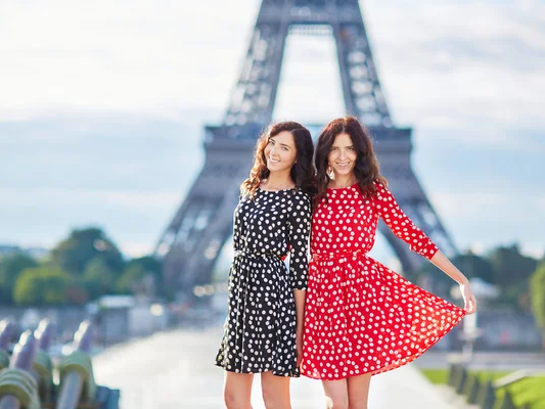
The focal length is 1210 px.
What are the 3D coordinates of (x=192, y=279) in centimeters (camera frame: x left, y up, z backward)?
(281, -265, -4272)

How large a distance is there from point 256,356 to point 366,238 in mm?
812

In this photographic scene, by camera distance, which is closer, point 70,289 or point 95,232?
point 70,289

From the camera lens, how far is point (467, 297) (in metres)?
5.73

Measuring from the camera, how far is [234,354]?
18.4 feet

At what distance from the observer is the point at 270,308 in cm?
555

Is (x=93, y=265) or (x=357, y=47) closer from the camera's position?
(x=357, y=47)

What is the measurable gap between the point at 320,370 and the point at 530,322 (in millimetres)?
35624

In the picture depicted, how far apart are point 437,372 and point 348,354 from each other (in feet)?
70.9

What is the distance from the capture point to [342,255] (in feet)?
19.1

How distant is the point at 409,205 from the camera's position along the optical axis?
39779 mm

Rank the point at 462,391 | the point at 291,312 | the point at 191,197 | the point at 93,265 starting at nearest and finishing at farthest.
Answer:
the point at 291,312
the point at 462,391
the point at 191,197
the point at 93,265

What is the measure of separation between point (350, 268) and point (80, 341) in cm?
217

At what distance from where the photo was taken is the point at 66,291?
45.4 metres

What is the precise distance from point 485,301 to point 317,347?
38.8 meters

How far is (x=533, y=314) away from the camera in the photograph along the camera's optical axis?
135ft

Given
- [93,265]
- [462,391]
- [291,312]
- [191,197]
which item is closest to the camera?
[291,312]

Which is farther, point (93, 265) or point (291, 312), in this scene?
point (93, 265)

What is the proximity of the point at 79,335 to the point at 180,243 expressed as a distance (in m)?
34.0

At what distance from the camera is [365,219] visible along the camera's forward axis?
5.86 m

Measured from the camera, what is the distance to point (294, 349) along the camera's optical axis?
18.4 ft

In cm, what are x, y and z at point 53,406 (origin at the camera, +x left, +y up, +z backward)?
(136, -125, -754)

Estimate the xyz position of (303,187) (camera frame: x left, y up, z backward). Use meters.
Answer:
(-0.15, 0.08, -5.82)
